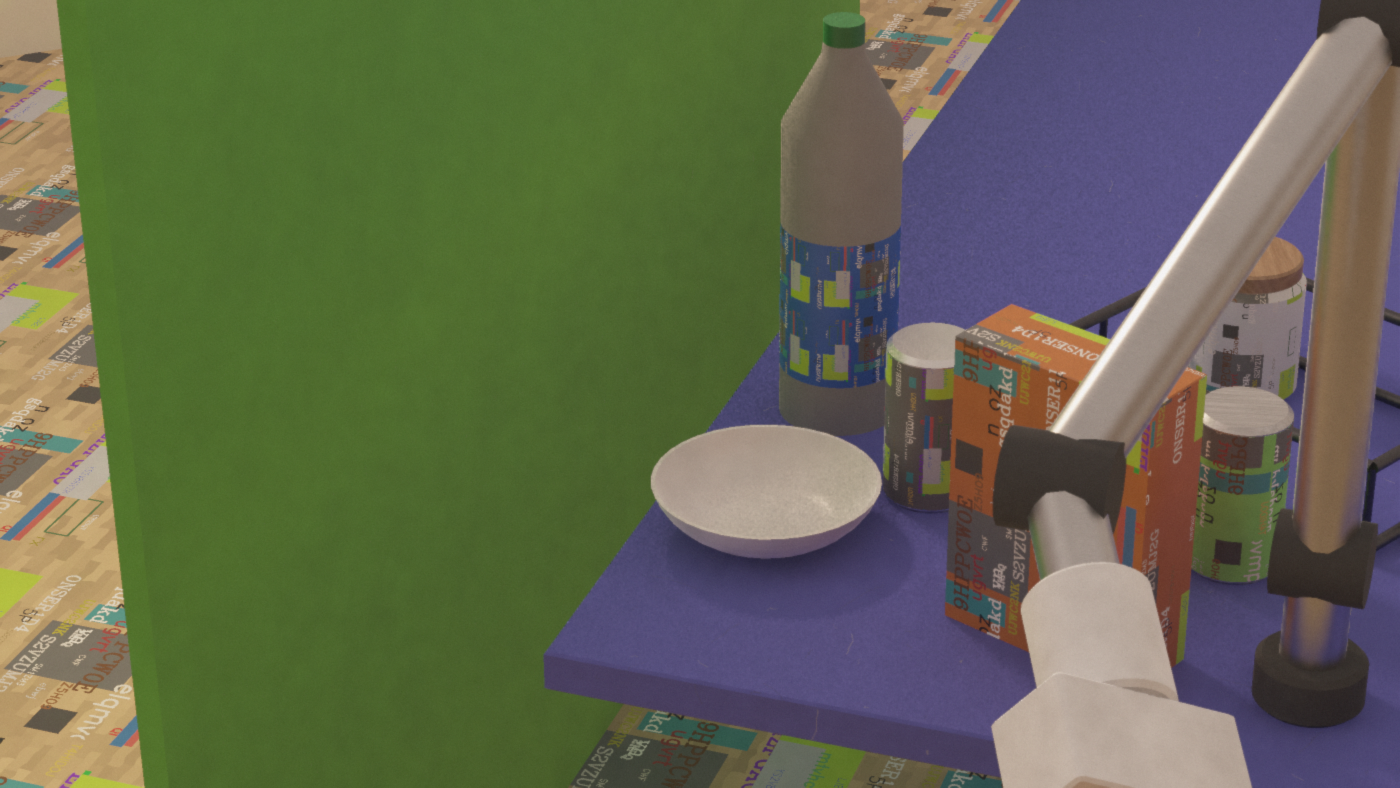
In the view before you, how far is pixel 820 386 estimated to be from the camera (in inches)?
87.98

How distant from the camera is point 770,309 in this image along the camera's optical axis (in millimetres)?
3403

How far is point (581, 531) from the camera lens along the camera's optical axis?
2.909 m

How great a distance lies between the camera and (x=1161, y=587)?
192.6cm

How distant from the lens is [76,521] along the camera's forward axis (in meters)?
3.449

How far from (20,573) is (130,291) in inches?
56.66

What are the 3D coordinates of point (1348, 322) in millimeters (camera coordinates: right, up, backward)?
(381, 42, -1784)

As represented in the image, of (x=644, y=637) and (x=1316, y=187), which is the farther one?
(x=1316, y=187)

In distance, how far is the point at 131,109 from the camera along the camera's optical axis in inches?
76.78

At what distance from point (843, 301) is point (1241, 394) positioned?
30.9cm

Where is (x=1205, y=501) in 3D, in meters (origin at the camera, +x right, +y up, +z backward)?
(0.339, -0.072, -2.041)

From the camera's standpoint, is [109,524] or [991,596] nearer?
[991,596]

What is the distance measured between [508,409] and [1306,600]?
965 mm

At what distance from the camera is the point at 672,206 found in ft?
9.904

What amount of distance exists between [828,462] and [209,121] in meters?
0.496

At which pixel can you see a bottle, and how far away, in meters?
[839, 238], 2.176 meters

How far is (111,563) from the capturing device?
11.048 ft

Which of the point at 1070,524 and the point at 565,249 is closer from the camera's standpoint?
the point at 1070,524
